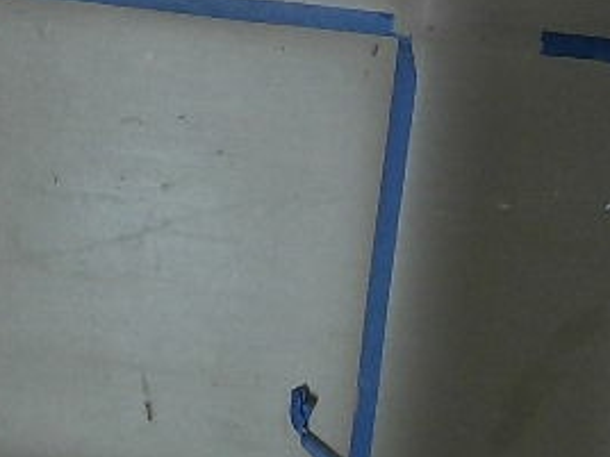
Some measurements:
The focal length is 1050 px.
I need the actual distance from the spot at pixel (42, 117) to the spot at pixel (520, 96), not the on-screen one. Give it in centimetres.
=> approximately 21.0 centimetres
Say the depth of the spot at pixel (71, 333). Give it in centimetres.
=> approximately 50.4 centimetres
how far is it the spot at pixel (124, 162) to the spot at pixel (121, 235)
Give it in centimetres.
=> approximately 3.4 centimetres
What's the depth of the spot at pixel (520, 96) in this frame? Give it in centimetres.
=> approximately 44.7 centimetres
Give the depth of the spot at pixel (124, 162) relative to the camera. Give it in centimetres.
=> approximately 47.5 centimetres
